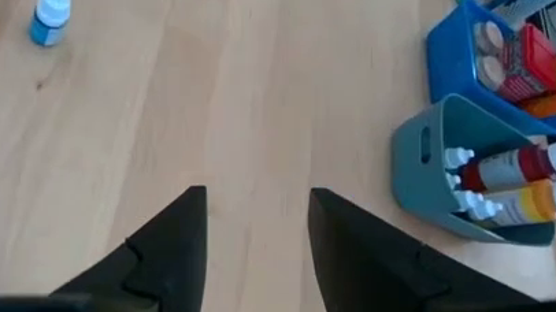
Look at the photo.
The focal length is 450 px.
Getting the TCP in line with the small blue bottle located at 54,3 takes 0.103 m to the left and 0.036 m up.
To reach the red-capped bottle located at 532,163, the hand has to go right.
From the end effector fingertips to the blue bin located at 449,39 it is 0.433 m.
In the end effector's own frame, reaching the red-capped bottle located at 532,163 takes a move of 0.262 m to the right, 0.108 m down and 0.259 m forward.
